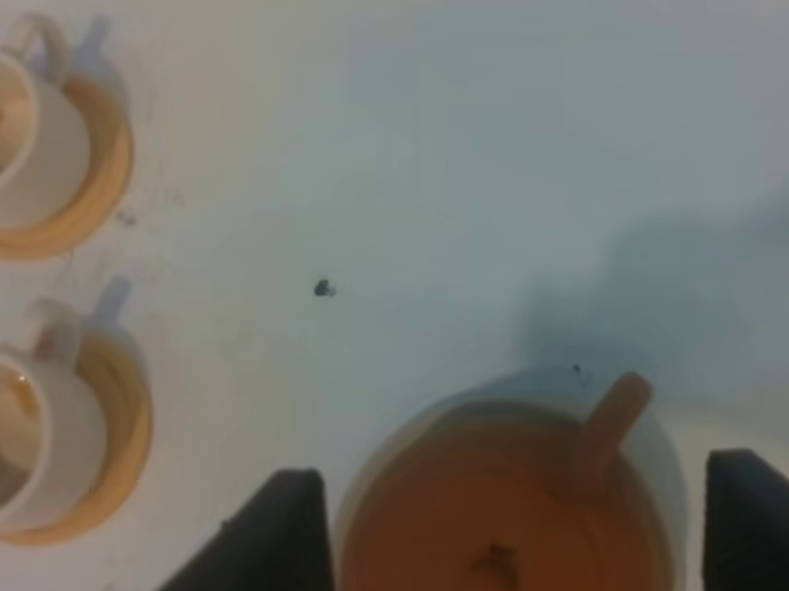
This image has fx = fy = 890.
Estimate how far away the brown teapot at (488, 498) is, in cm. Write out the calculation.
Physical span ≈ 8.6 cm
Endpoints: (364, 498), (646, 498)
Span in the image = 646 − 364 = 282 px
Depth = focal length × physical span / span in the image = 890 × 8.6 / 282 = 27.1 cm
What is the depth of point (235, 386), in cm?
30.5
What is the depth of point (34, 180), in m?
0.308
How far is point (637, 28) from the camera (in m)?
0.325
